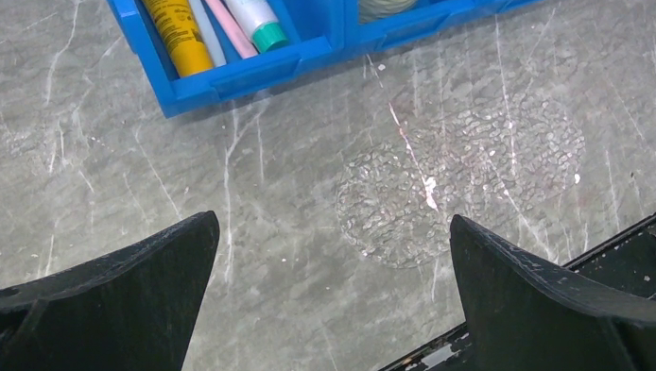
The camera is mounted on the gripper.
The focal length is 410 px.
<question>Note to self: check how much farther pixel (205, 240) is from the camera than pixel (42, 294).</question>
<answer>about 6.3cm</answer>
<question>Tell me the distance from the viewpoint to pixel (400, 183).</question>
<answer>about 38.3cm</answer>
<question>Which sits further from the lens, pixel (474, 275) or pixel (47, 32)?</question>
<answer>pixel (47, 32)</answer>
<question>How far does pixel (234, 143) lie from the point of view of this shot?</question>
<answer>about 35.8cm</answer>
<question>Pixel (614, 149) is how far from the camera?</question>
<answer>about 44.6cm</answer>
